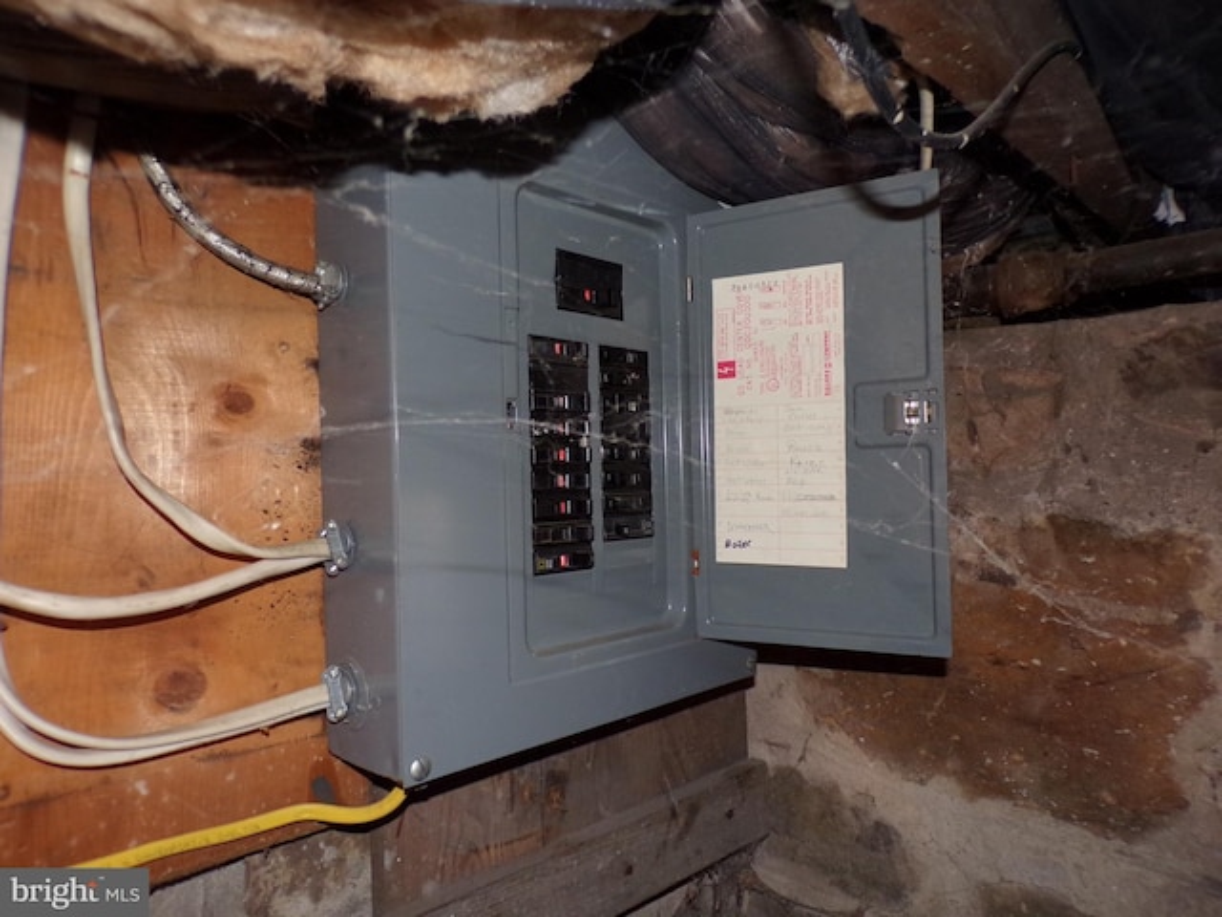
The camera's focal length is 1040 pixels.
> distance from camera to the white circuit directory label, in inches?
26.4
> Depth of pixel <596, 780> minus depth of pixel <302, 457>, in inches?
7.9
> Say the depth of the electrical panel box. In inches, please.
25.7
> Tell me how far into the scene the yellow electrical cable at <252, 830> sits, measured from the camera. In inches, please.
23.0
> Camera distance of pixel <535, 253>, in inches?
23.9
